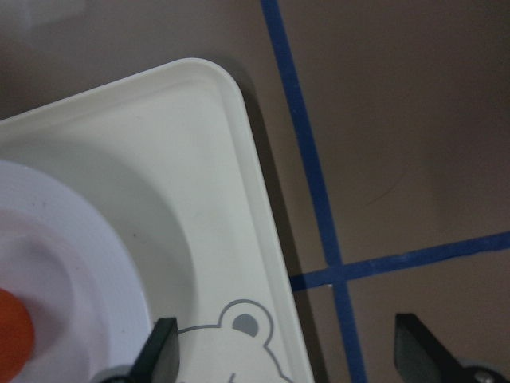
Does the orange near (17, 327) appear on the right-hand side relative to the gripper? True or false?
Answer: False
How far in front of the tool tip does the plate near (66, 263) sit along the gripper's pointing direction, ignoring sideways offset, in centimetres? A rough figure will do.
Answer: ~9 cm
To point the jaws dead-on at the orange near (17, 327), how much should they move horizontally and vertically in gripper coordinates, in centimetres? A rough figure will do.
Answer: Left: 17 cm, down: 4 cm
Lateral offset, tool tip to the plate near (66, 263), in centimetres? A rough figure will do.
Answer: Left: 14 cm
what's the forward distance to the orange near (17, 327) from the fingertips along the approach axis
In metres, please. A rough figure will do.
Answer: ~0.08 m
